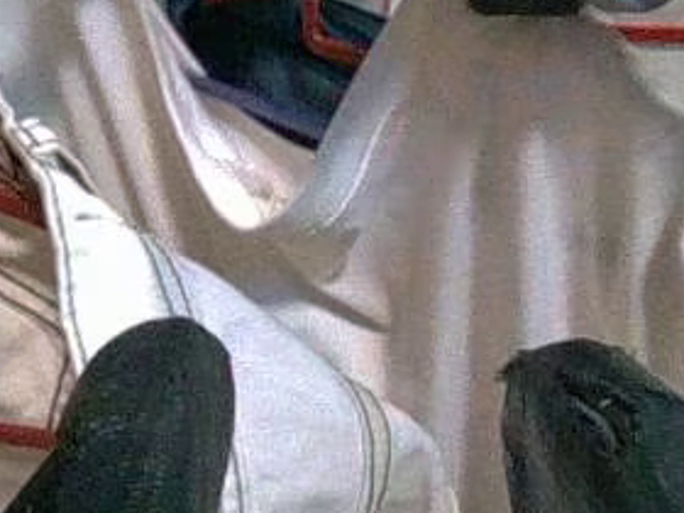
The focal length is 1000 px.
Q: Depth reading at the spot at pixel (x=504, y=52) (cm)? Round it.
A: Approximately 29 cm
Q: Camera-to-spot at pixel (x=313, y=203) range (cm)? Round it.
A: Approximately 31 cm
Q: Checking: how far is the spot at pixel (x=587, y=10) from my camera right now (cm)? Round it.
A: Approximately 27 cm
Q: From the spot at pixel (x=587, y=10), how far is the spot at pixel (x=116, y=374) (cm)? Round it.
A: Approximately 22 cm
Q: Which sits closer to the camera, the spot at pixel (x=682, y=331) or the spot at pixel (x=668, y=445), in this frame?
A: The spot at pixel (x=668, y=445)
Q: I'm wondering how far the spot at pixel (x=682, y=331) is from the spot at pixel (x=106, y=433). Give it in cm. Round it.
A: Approximately 25 cm
